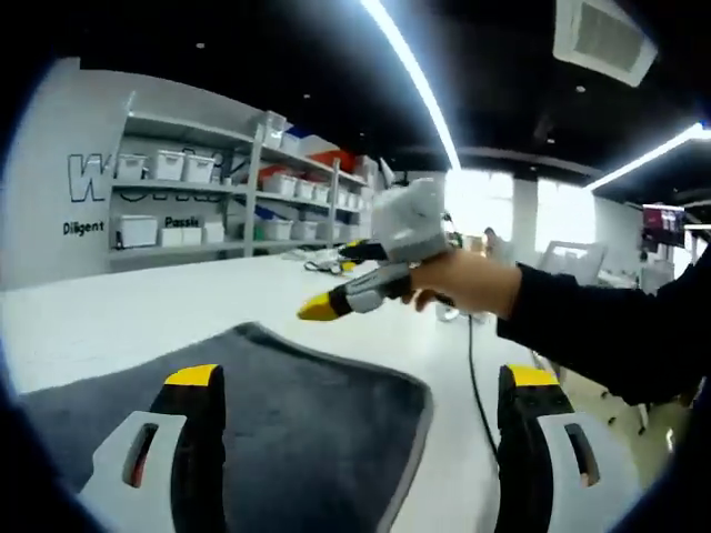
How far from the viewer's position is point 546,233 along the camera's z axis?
4.249 metres

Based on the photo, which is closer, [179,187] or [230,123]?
[179,187]

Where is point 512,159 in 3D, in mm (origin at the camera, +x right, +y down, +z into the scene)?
(3367, -2360, 4020)

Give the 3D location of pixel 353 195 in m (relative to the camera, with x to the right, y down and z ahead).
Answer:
(-0.114, -1.278, 4.169)

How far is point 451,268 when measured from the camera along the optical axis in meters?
0.224

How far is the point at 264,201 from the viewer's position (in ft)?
10.294

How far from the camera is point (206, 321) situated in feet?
1.218

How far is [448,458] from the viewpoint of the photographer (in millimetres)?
151

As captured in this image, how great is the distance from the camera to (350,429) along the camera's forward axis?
0.627 ft

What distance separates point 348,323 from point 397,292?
0.802ft

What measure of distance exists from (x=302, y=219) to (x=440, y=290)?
395.3 cm

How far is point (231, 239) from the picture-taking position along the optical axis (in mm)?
2467

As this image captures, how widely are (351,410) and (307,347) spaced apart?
133 millimetres

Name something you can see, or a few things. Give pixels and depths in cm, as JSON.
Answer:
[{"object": "gray towel", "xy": [300, 444], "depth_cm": 16.2}]

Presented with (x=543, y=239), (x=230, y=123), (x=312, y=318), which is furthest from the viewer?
(x=543, y=239)

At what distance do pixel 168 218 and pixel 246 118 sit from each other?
167.0 centimetres

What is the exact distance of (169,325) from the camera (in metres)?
0.317

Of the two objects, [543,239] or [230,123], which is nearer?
[230,123]
